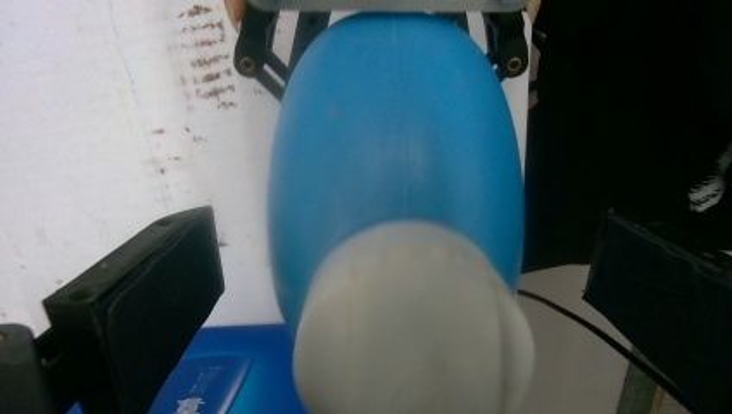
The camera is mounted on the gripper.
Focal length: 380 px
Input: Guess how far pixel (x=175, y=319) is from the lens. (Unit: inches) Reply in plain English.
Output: Maybe 2.9 in.
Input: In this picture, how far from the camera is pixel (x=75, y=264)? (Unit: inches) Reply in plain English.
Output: Roughly 12.8 in.
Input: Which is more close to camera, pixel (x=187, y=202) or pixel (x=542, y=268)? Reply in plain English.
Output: Going with pixel (x=187, y=202).
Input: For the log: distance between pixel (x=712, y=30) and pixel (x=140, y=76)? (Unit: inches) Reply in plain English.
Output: Estimated: 18.3 in.
